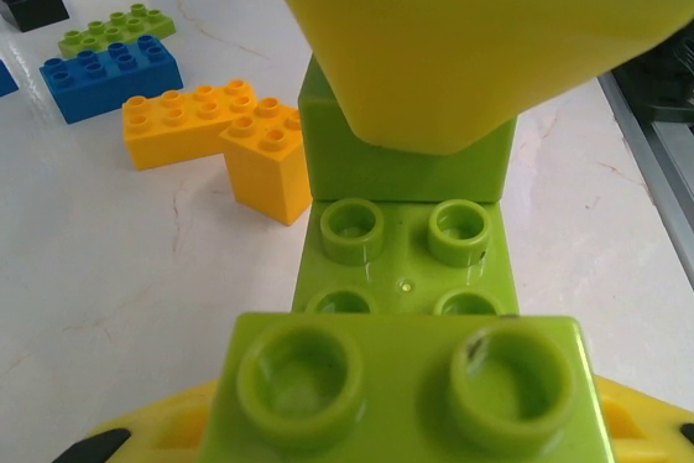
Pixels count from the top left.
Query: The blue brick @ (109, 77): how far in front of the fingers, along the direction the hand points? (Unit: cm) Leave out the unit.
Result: 18.9
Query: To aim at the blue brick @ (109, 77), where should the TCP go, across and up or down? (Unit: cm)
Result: left by 15.6 / up by 1.8
